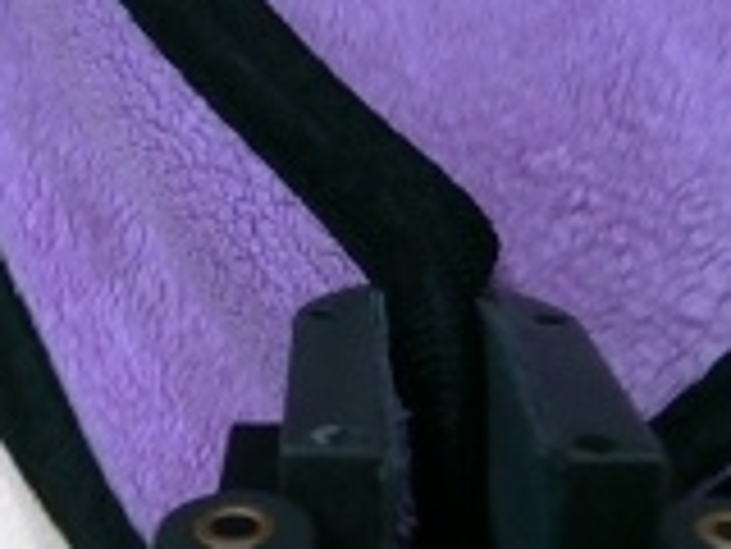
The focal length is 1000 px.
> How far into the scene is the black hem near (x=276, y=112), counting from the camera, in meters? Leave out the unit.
0.128
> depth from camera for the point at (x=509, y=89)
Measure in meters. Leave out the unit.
0.162
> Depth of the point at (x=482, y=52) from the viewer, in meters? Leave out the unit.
0.167
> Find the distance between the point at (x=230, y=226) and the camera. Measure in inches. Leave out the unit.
5.0
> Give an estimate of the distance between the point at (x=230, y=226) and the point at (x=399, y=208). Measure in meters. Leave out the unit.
0.027
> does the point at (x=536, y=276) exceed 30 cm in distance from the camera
no
